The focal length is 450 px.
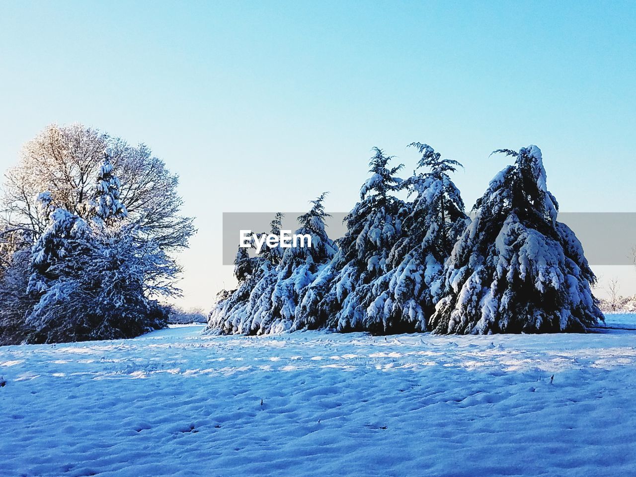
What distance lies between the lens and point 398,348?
33.4ft

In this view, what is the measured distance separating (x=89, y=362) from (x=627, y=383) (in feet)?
33.1

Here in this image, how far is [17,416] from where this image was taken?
5.73 m

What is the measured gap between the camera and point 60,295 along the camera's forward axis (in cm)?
2286

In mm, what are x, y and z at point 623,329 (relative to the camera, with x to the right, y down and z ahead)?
(8234, 2445, 12062)

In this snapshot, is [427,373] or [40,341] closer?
[427,373]

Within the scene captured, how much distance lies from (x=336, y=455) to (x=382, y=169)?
14008 millimetres

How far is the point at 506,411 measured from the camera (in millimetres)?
4992

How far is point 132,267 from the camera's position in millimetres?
24391

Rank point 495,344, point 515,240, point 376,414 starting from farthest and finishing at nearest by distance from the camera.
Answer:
1. point 515,240
2. point 495,344
3. point 376,414

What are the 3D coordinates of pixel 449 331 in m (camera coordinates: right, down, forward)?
(3.61, 2.54, 12.26)

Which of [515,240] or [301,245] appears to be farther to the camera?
[301,245]

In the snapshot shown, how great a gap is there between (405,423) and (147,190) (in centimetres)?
2909

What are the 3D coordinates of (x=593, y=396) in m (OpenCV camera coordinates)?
(3.27, 1.87, 5.32)

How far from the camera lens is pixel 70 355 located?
11.9 metres

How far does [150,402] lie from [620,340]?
8963mm

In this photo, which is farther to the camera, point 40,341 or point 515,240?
point 40,341

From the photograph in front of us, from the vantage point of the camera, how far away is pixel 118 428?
5129mm

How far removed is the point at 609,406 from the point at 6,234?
3206cm

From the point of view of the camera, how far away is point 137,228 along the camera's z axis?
28.3m

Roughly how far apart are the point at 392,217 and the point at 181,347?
8.81 meters

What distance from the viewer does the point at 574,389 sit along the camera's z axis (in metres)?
5.65

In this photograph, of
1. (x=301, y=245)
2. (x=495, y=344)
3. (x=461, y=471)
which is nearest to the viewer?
(x=461, y=471)
